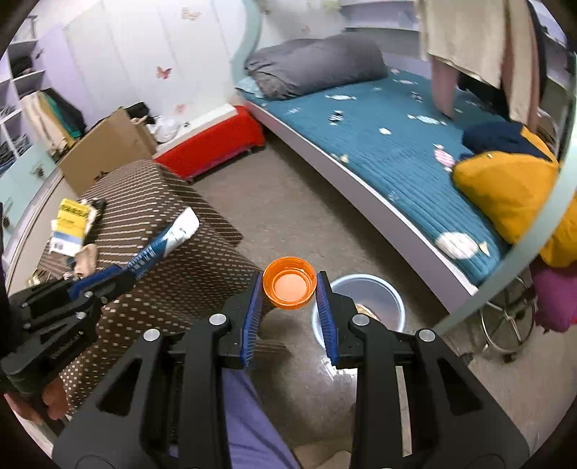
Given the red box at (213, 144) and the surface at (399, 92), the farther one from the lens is the red box at (213, 144).
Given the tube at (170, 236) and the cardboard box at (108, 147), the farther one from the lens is the cardboard box.
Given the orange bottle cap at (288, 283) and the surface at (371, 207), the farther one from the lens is the surface at (371, 207).
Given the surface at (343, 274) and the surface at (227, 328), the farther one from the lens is the surface at (343, 274).
